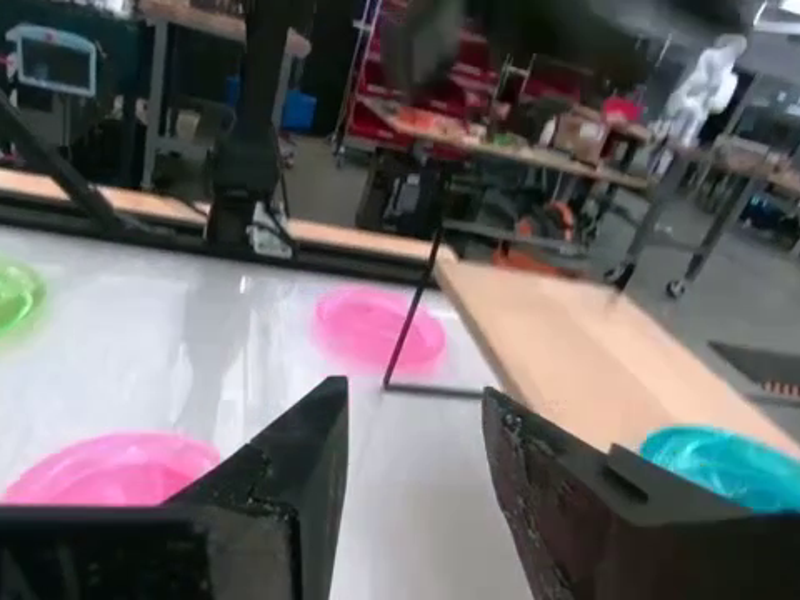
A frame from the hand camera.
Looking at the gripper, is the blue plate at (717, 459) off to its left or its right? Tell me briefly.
My answer: right.
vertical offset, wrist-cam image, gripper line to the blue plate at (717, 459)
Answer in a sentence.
I'd say 11.8 cm down.
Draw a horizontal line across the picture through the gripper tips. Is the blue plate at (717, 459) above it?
No.
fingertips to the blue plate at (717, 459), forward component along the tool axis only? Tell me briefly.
About 13.7 cm, forward only.
